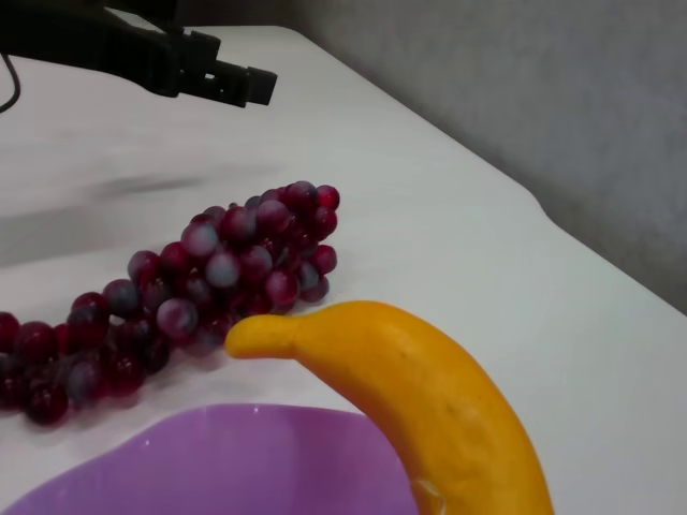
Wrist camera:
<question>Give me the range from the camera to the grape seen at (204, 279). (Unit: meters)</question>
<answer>It's 0.336m away.</answer>
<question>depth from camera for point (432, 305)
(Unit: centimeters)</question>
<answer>Looks like 43.6cm.</answer>
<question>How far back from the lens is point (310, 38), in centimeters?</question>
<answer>Close to 81.6cm.</answer>
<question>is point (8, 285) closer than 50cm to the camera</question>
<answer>yes</answer>
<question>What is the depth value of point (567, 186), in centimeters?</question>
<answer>About 58.6cm from the camera.</answer>
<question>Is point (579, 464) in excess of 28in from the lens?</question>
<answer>no</answer>
